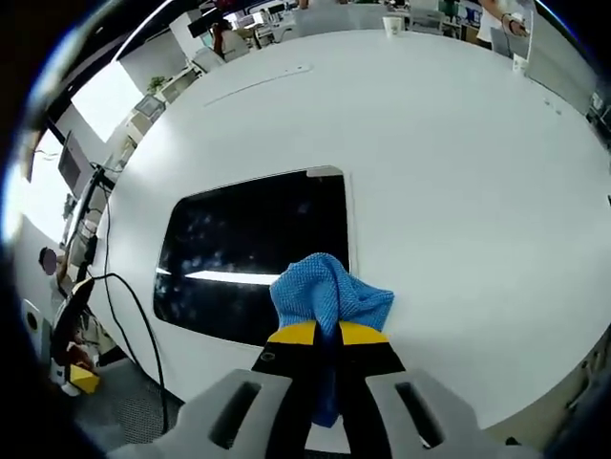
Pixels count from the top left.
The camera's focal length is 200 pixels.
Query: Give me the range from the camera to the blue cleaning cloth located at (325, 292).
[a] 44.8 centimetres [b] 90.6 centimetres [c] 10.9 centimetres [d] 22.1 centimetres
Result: [c] 10.9 centimetres
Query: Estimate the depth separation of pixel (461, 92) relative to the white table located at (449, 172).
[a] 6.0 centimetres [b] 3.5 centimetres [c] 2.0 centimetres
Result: [a] 6.0 centimetres
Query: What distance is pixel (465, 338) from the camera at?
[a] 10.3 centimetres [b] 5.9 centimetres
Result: [a] 10.3 centimetres
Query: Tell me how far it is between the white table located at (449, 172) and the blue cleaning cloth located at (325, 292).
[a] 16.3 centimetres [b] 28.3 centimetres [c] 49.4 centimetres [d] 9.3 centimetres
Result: [a] 16.3 centimetres
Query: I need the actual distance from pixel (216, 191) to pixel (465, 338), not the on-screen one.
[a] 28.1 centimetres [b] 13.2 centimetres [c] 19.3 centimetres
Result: [a] 28.1 centimetres
